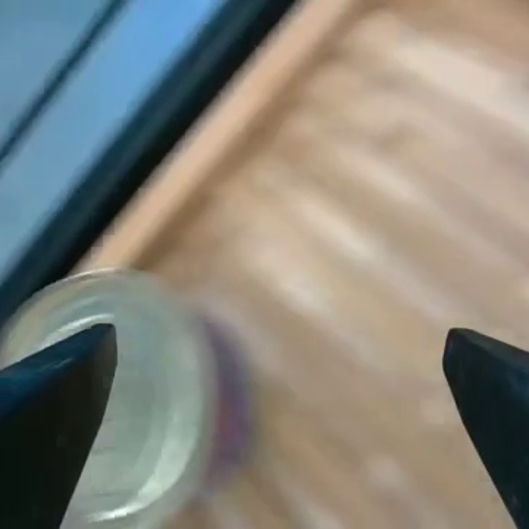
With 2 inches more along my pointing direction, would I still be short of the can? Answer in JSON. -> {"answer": true}
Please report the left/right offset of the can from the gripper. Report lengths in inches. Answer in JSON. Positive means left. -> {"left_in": 2.9}
